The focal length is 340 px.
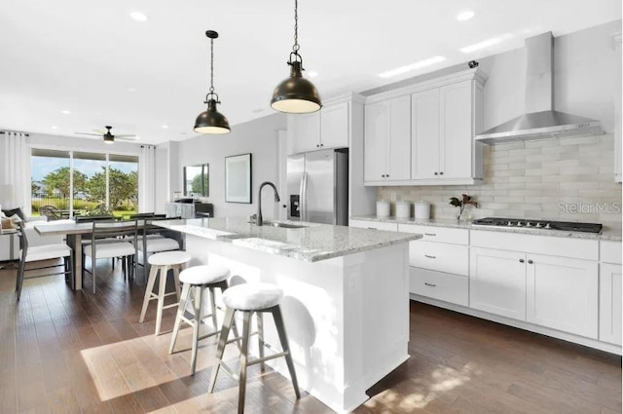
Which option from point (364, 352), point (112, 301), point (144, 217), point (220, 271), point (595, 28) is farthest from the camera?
point (144, 217)

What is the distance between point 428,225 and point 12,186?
8.07 m

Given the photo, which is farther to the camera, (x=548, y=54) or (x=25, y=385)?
(x=548, y=54)

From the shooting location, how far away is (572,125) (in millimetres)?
2701

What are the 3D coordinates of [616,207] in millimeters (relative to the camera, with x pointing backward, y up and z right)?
(-2826, -8, 2515)

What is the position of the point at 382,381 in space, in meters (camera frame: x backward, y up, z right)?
(-2.16, -1.10, 0.44)

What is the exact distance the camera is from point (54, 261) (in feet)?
18.5

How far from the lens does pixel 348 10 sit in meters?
2.63

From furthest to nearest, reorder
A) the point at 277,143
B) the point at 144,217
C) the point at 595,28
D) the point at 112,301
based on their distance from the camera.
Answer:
the point at 277,143 > the point at 144,217 > the point at 112,301 > the point at 595,28

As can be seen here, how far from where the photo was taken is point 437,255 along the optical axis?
3.38 meters

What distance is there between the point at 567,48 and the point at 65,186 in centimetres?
995

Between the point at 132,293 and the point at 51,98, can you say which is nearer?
the point at 132,293

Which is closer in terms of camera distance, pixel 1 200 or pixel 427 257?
pixel 427 257

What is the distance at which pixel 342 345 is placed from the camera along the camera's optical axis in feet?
6.04

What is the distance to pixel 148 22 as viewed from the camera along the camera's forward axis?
2797 mm

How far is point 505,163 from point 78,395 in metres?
3.92

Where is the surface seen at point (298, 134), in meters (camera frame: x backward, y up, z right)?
(-4.91, 1.03, -0.19)

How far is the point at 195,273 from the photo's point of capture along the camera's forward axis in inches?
94.9

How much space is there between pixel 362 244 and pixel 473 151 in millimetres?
2161

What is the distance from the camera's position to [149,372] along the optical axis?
224 cm

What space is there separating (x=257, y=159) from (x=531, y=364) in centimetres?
513

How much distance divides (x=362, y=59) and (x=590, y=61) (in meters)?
1.98

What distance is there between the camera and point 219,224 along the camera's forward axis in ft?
9.48
